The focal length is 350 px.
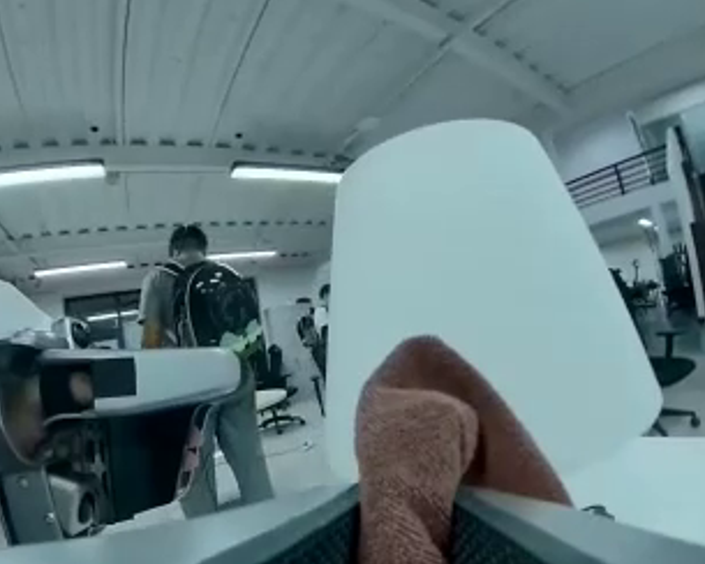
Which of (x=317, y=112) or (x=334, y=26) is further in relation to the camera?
(x=317, y=112)

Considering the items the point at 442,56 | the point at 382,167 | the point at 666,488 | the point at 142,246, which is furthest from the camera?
the point at 142,246

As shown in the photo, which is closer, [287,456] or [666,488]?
[666,488]

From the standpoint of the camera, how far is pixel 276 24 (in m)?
1.920

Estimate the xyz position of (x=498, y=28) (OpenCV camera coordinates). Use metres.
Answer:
(0.936, -1.787, 2.035)

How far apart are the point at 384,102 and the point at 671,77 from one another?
2416mm

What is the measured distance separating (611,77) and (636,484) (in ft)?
11.333

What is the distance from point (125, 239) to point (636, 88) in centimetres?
583.1

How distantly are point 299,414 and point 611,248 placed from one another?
23.067 ft

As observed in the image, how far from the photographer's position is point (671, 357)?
5.393 ft

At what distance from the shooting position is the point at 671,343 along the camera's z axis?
1.659 metres

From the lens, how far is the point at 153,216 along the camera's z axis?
4.130 metres

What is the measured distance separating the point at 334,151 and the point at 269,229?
1883mm

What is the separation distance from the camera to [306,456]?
310.6 cm

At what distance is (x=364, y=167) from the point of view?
0.637ft

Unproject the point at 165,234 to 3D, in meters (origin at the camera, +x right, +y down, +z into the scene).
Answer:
(-2.542, -0.665, 4.594)

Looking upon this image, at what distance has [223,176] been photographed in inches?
143.47

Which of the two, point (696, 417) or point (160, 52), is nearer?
point (696, 417)

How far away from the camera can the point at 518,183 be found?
157 mm

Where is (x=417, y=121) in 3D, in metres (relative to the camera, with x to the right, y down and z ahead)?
(0.585, -1.554, 3.200)

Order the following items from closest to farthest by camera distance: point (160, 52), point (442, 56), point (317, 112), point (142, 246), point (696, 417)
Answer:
point (696, 417) < point (160, 52) < point (442, 56) < point (317, 112) < point (142, 246)

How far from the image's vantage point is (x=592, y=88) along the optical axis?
8.257ft

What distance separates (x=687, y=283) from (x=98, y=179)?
793.7 centimetres
